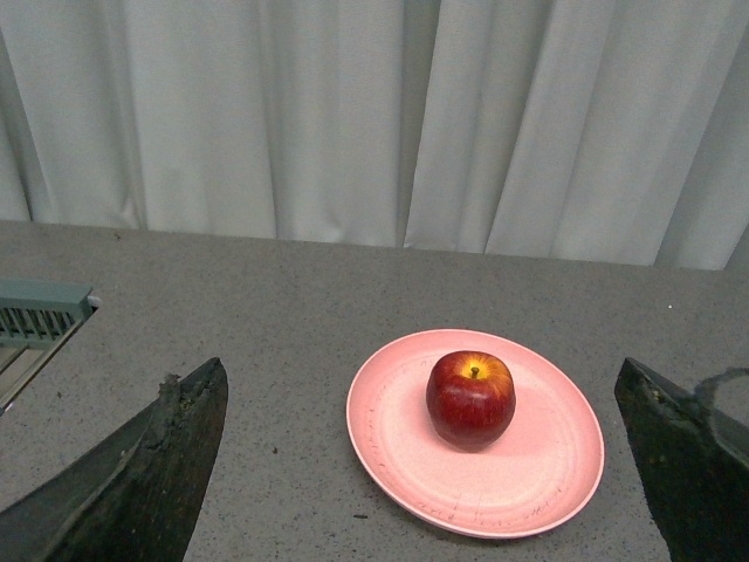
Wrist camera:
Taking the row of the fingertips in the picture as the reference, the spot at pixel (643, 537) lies below it.
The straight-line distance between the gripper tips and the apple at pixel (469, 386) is 30 centimeters.
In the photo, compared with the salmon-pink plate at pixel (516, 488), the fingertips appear higher.
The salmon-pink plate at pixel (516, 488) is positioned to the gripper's right.
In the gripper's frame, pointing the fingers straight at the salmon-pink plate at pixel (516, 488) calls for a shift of 11 centimeters to the right and 27 centimeters down.
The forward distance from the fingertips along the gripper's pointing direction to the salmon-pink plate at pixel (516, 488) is 17 centimeters.
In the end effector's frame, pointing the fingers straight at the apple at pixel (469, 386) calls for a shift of 7 centimeters to the right and 20 centimeters down.
